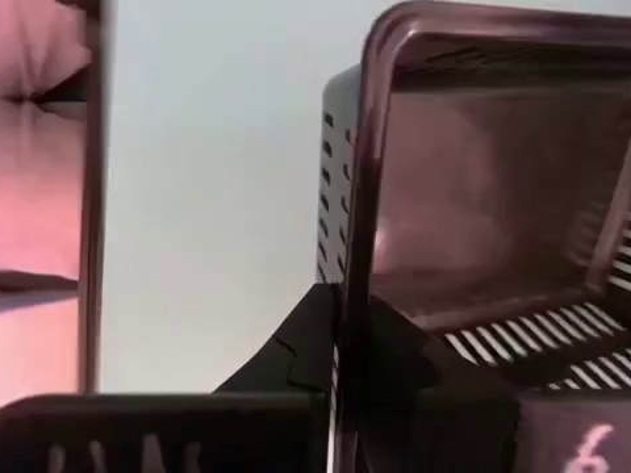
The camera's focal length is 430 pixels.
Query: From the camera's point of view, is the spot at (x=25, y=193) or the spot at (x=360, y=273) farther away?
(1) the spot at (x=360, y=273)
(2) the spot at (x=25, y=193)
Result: 2
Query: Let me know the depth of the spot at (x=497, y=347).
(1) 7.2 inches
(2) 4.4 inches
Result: 1
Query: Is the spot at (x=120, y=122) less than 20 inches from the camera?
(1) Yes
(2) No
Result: 1
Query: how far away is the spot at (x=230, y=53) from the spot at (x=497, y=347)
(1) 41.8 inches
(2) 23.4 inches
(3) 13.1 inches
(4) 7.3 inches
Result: 4
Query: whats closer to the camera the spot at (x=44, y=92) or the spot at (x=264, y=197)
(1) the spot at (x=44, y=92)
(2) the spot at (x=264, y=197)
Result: 2
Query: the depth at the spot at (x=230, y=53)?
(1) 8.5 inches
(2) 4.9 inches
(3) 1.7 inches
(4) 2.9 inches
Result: 1
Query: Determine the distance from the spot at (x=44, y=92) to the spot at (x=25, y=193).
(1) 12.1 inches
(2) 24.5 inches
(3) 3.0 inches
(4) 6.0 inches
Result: 4
